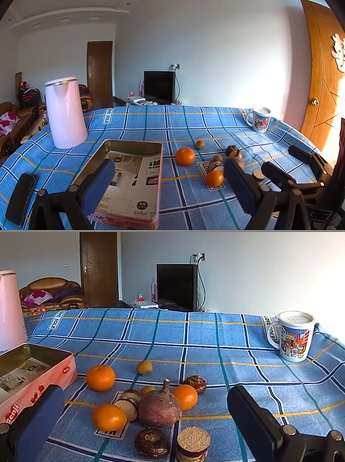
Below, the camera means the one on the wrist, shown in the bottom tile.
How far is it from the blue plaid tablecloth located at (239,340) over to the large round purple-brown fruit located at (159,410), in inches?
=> About 12.9 in apart.
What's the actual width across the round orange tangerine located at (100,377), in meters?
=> About 0.047 m.
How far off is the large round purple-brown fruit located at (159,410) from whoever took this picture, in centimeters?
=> 20.3 cm from the camera.
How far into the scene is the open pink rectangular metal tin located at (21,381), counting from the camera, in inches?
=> 11.9 in or so.
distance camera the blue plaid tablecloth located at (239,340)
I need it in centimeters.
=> 44.2 cm or so.
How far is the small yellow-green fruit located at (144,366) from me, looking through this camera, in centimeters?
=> Depth: 33.9 cm.
